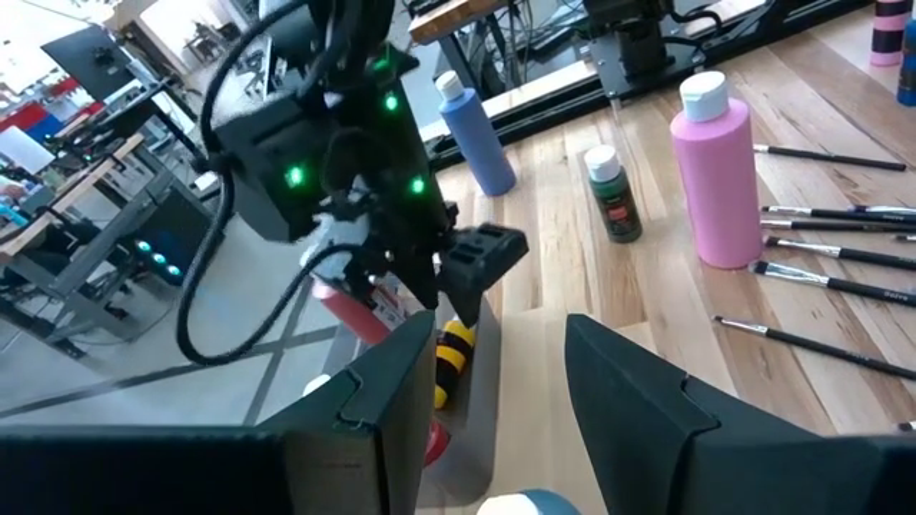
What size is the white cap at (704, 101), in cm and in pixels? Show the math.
True span ≈ 3.2 cm
Edges: (704, 72), (704, 120)
Span in the image = 120 - 72 = 48 px
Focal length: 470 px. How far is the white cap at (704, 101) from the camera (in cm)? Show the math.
Distance from the camera = focal length × true span / span in the image = 470 × 3.2 / 48 = 31.3 cm
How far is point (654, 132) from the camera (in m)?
0.564
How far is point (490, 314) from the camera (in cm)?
45.6
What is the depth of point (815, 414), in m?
0.289
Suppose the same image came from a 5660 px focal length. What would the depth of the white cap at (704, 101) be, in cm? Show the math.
Distance from the camera = focal length × true span / span in the image = 5660 × 3.2 / 48 = 377.3 cm
